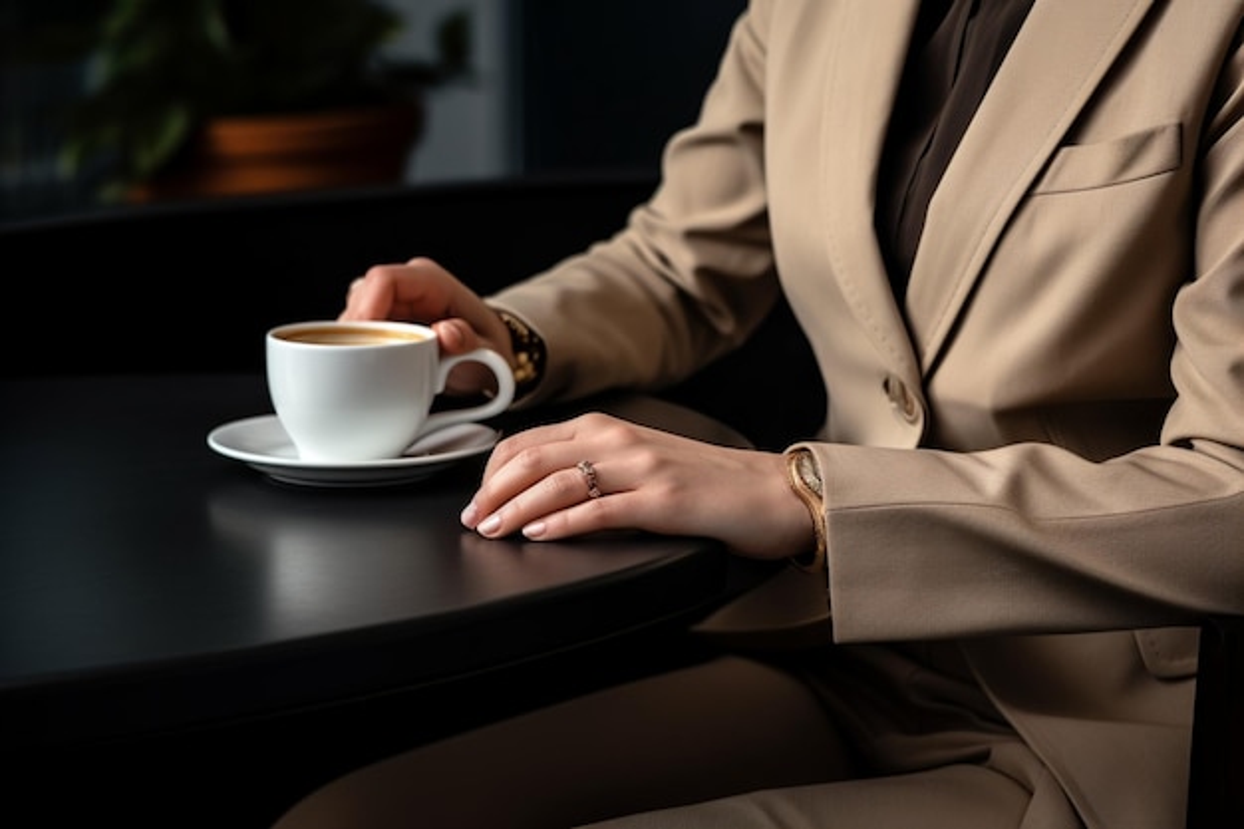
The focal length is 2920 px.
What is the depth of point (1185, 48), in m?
1.459
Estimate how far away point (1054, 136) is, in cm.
150.1
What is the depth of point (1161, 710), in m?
1.544
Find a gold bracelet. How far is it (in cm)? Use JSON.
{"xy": [813, 505], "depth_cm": 140.8}
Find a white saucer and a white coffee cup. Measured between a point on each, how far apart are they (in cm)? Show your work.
White saucer: pixel (366, 474), depth ≈ 145.4 cm
White coffee cup: pixel (366, 386), depth ≈ 144.8 cm
Difference in the image plane ≈ 4.4 cm
Depth difference = 145.4 - 144.8 = 0.6 cm
Total distance = sqrt(difference in the image plane^2 + depth difference^2) = sqrt(4.4^2 + 0.6^2) = 4.4 cm
